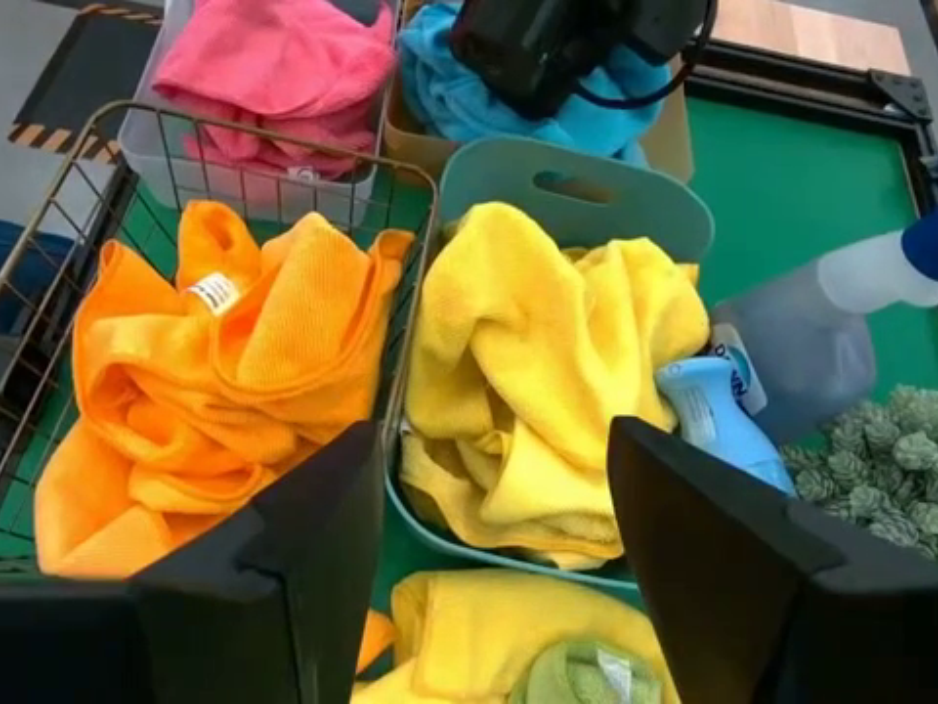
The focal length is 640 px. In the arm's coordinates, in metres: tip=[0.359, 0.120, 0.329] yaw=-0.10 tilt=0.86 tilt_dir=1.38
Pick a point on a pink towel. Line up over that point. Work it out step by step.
Pink towel: pixel (274, 65)
Spot straight below the gripper: (394, 624)
Offset right in the picture ≈ -0.103 m
Offset up in the picture ≈ 0.361 m
Picture right, in the arm's axes = (cos(yaw), sin(yaw)) = (cos(-0.10), sin(-0.10)) = (0.995, -0.100)
Picture up, in the arm's axes = (-sin(yaw), cos(yaw)) = (0.100, 0.995)
Move = offset right × picture right + offset up × picture up = -0.103 × (0.995, -0.100) + 0.361 × (0.100, 0.995) = (-0.066, 0.369) m
New position = tip + move = (0.359, 0.120) + (-0.066, 0.369) = (0.293, 0.489) m
Length of the move = √((-0.066)² + 0.369²) = 0.375 m
Lined up to begin with (within 0.02 m)? 0.375 ≥ 0.02, so no
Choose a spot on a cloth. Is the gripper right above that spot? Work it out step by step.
Cloth: pixel (548, 331)
Spot straight below the gripper: (394, 624)
Offset right in the picture ≈ 0.075 m
Offset up in the picture ≈ 0.141 m
Picture right, in the arm's axes = (cos(yaw), sin(yaw)) = (cos(-0.10), sin(-0.10)) = (0.995, -0.100)
Picture up, in the arm's axes = (-sin(yaw), cos(yaw)) = (0.100, 0.995)
Move = offset right × picture right + offset up × picture up = 0.075 × (0.995, -0.100) + 0.141 × (0.100, 0.995) = (0.089, 0.133) m
New position = tip + move = (0.359, 0.120) + (0.089, 0.133) = (0.448, 0.253) m
Length of the move = √(0.089² + 0.133²) = 0.160 m
Lined up (within 0.02 m)? 0.160 ≥ 0.02, so no
